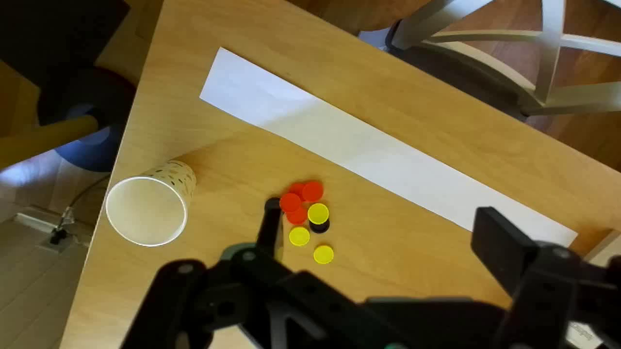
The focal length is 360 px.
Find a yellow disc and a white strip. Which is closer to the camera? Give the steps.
Yellow disc: at (298, 234), depth ≈ 54.9 cm
White strip: at (244, 90), depth ≈ 47.7 cm
Depths: 47.7 < 54.9
Closer: white strip
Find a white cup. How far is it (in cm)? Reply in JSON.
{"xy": [147, 200], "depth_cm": 44.5}
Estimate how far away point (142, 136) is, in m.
0.487
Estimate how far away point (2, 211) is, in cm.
123.2
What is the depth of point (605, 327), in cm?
11.3
